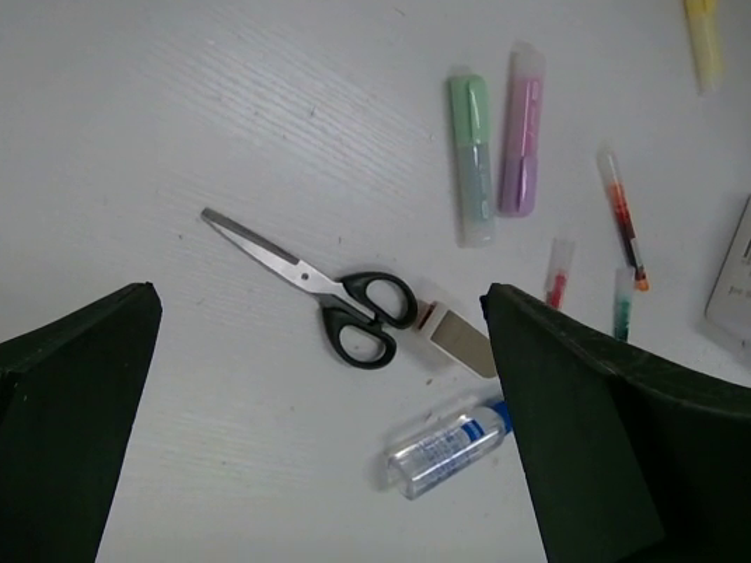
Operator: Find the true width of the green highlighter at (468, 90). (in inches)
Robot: Probably around 0.9 inches.
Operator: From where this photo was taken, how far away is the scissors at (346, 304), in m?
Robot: Its depth is about 0.346 metres.
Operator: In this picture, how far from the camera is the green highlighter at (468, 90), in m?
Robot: 0.359 metres.
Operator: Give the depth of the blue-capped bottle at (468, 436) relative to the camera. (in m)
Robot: It's 0.387 metres away.
